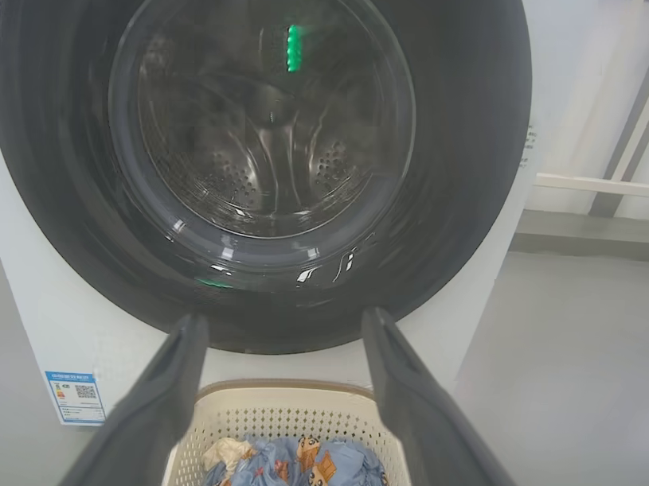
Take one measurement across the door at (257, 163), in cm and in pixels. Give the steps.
Actual size: about 48.7 cm
Opposite edges: (6, 163), (520, 163)
Size in pixels = 520 - 6 = 514 px
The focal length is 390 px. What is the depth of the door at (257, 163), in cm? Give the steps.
Distance = focal length * actual size / size in pixels = 390 * 48.7 / 514 = 37.0 cm
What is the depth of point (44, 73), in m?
0.331
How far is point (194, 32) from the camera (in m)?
0.352
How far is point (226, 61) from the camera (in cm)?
37.3
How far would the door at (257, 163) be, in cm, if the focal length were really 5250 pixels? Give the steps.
Distance = focal length * actual size / size in pixels = 5250 * 48.7 / 514 = 497.4 cm
